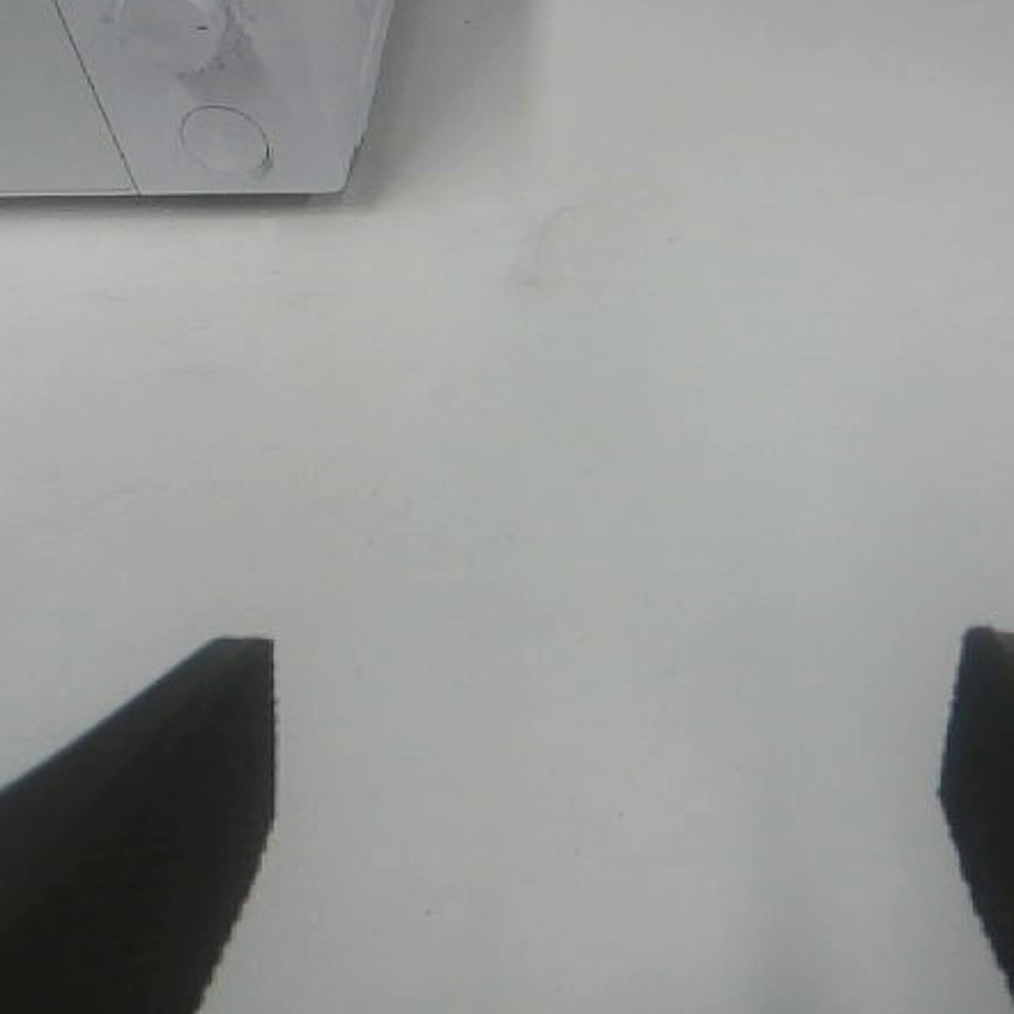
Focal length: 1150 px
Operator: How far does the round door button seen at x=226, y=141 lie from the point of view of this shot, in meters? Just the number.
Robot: 0.494
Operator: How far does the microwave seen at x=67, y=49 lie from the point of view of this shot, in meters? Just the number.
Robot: 0.459
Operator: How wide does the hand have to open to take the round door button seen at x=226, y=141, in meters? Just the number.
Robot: 0.035
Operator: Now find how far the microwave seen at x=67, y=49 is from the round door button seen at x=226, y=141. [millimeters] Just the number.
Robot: 67
